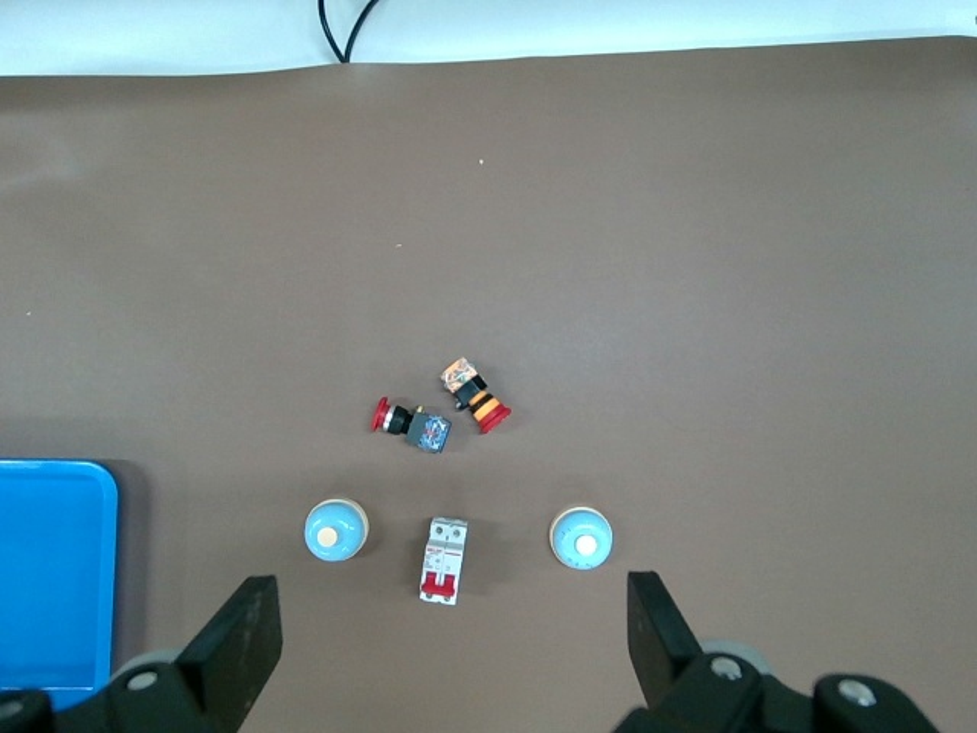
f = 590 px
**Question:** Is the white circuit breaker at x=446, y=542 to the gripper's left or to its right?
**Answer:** Left

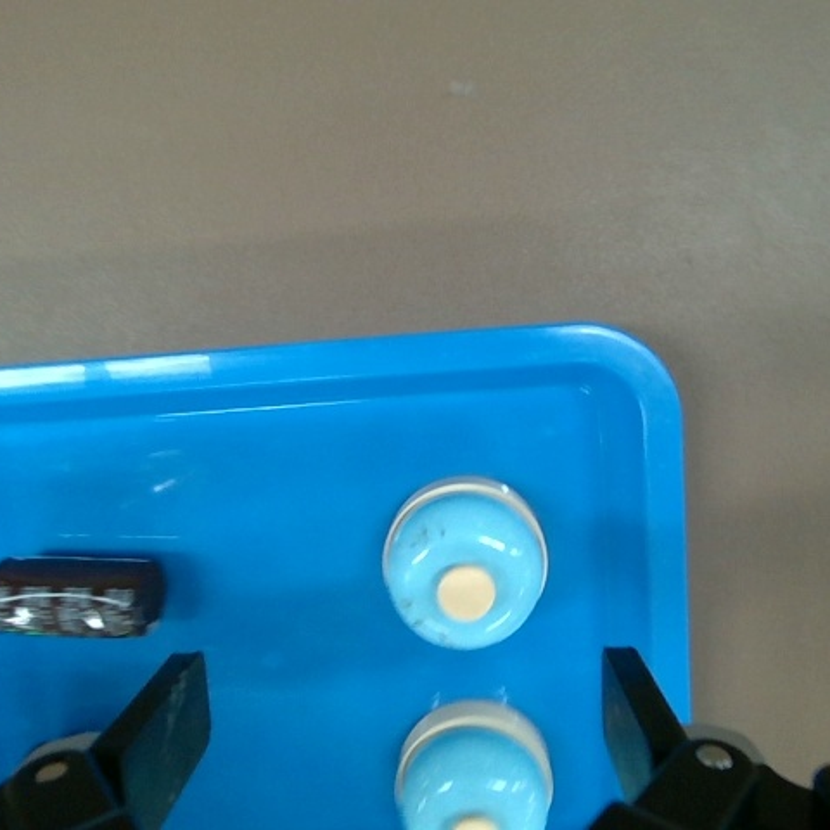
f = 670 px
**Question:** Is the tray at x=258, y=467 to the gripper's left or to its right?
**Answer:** Left

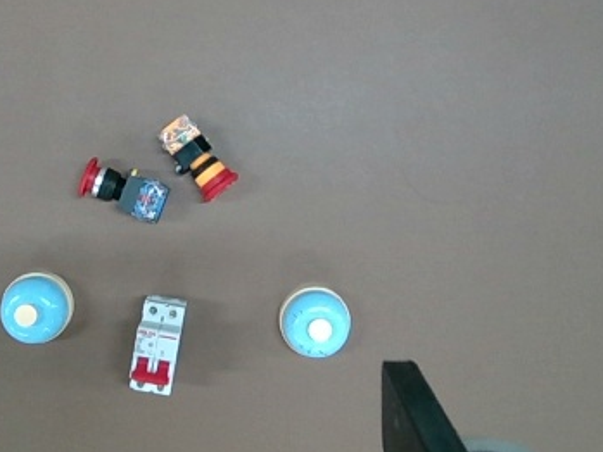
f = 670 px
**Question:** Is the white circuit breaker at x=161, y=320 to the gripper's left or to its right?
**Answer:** Left

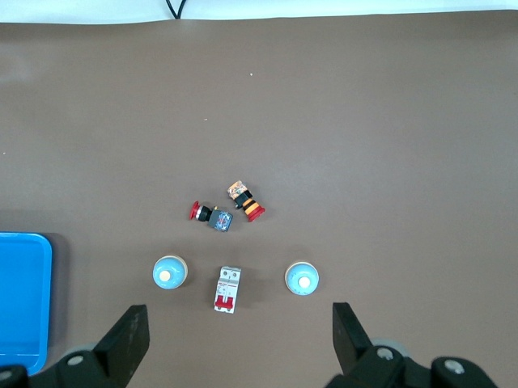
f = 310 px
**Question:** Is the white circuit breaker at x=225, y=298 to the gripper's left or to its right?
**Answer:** Left

